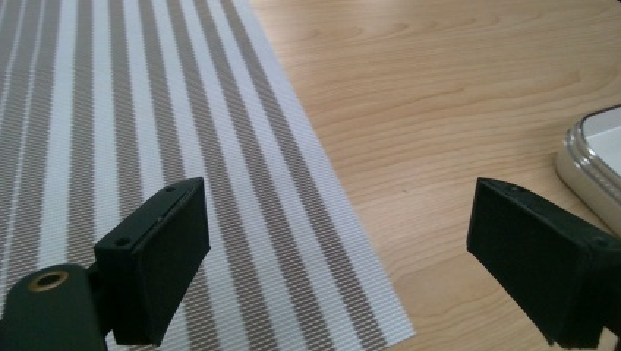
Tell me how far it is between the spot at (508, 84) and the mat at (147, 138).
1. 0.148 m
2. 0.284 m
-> 2. 0.284 m
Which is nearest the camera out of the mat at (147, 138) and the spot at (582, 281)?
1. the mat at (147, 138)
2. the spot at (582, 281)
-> 2. the spot at (582, 281)
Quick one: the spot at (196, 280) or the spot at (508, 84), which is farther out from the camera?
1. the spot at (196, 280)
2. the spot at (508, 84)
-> 2. the spot at (508, 84)
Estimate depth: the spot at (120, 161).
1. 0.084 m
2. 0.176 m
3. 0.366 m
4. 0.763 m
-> 2. 0.176 m
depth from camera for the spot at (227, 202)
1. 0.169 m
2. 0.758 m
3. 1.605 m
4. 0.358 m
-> 1. 0.169 m
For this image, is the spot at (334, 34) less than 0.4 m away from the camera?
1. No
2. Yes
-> 2. Yes
